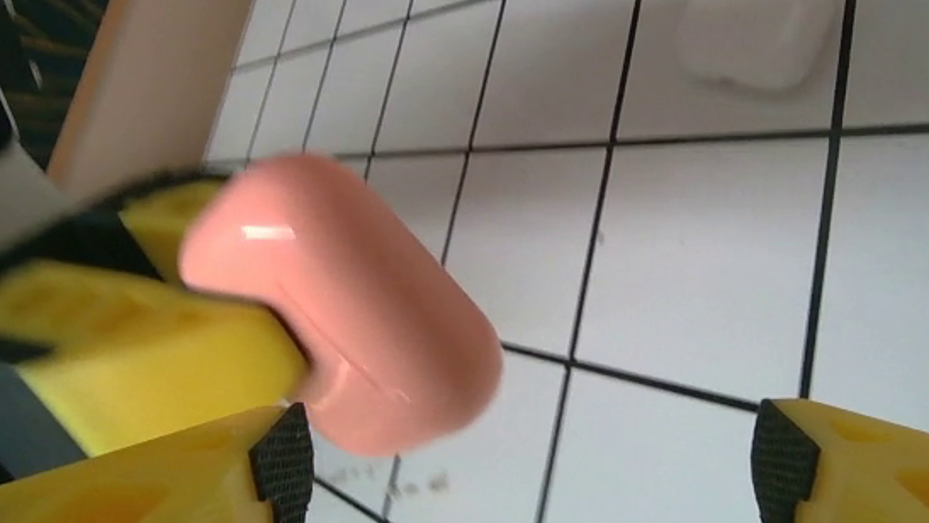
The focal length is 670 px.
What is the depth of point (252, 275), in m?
0.110
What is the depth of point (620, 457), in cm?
26.1
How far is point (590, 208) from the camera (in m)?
0.308
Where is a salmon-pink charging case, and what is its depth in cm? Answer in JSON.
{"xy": [296, 236], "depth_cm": 10.6}
